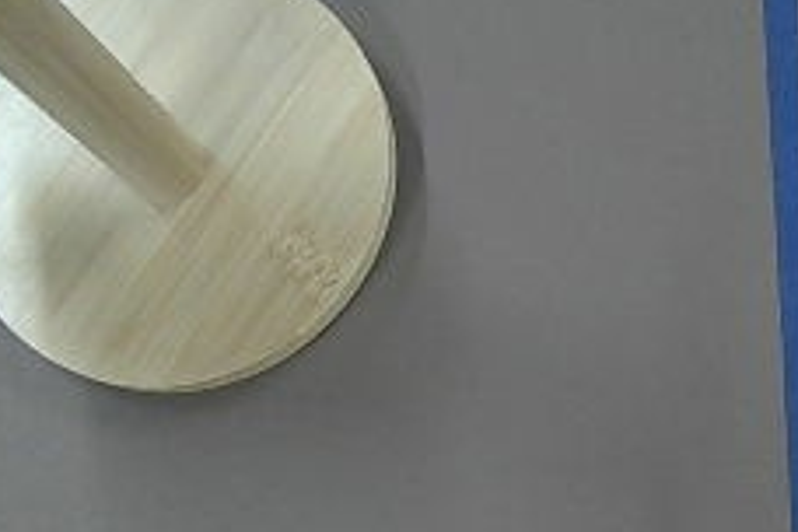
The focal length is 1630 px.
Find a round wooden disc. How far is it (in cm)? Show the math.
Pixel: (197, 292)
Opposite edges: (26, 339), (335, 15)
Apparent span = sqrt((335 - 26)**2 + (339 - 15)**2) = 448 px
Physical span ~ 12.6 cm
Depth = focal length * physical span / apparent span = 1630 * 12.6 / 448 = 45.8 cm
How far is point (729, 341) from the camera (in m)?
0.45
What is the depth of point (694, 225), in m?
0.46
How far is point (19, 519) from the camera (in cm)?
46.2
